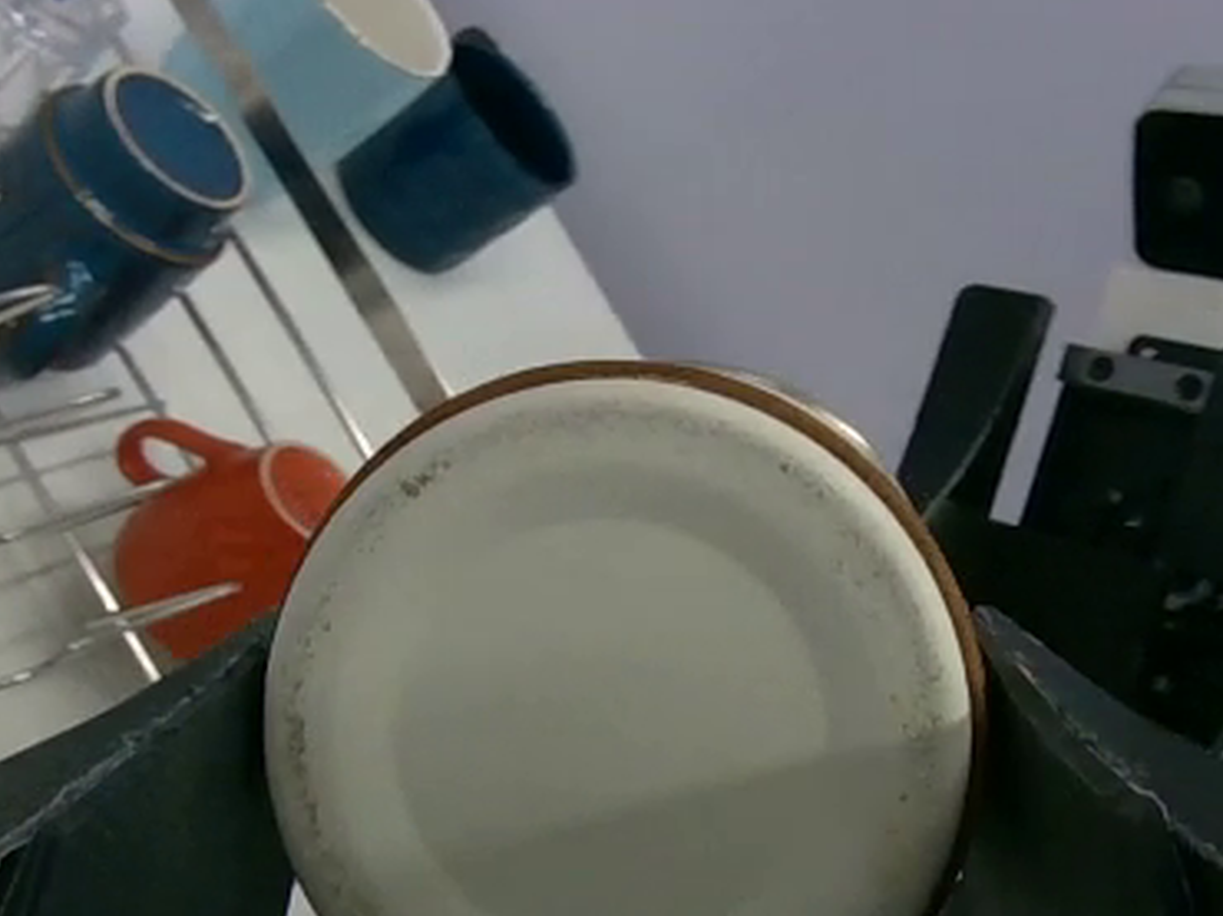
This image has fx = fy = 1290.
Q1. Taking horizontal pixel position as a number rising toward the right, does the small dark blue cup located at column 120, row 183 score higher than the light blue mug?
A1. no

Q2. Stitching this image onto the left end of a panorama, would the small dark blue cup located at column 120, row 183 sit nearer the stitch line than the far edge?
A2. no

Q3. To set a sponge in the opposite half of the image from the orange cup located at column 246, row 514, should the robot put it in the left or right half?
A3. right

